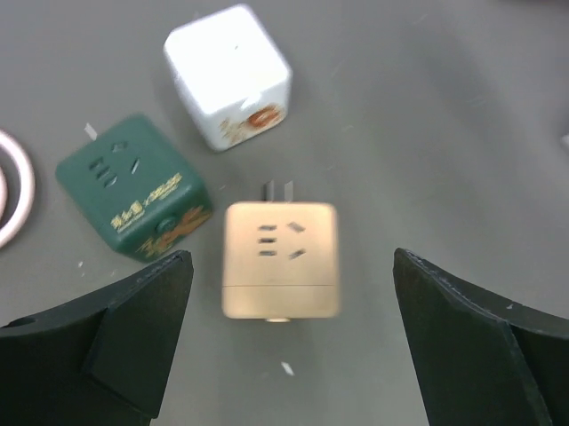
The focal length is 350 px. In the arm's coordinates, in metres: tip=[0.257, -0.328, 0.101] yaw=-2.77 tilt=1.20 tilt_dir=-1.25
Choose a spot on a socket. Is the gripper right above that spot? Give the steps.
Socket: at (281, 268)
Where the gripper would land: (285, 267)
Gap right in the picture ≈ -0.003 m
Gap up in the picture ≈ -0.001 m
Picture right, in the arm's axes = (cos(yaw), sin(yaw)) = (cos(-2.77), sin(-2.77)) = (-0.932, -0.363)
Picture up, in the arm's axes = (-sin(yaw), cos(yaw)) = (0.363, -0.932)
Move = gap right × picture right + gap up × picture up = -0.003 × (-0.932, -0.363) + (-0.001) × (0.363, -0.932) = (0.002, 0.002) m
New position = tip + move = (0.257, -0.328) + (0.002, 0.002) = (0.259, -0.326) m
Distance to move = √(0.002² + 0.002²) = 0.003 m
Lined up (within 0.02 m)? 0.003 < 0.02, so yes
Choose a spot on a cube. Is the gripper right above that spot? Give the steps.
Cube: at (232, 75)
Where the gripper would land: (285, 267)
Gap right in the picture ≈ -0.032 m
Gap up in the picture ≈ 0.108 m
Picture right, in the arm's axes = (cos(yaw), sin(yaw)) = (cos(-2.77), sin(-2.77)) = (-0.932, -0.363)
Picture up, in the arm's axes = (-sin(yaw), cos(yaw)) = (0.363, -0.932)
Move = gap right × picture right + gap up × picture up = -0.032 × (-0.932, -0.363) + 0.108 × (0.363, -0.932) = (0.069, -0.089) m
New position = tip + move = (0.257, -0.328) + (0.069, -0.089) = (0.326, -0.417) m
Distance to move = √(0.069² + (-0.089)²) = 0.113 m
Lined up (within 0.02 m)? 0.113 ≥ 0.02, so no
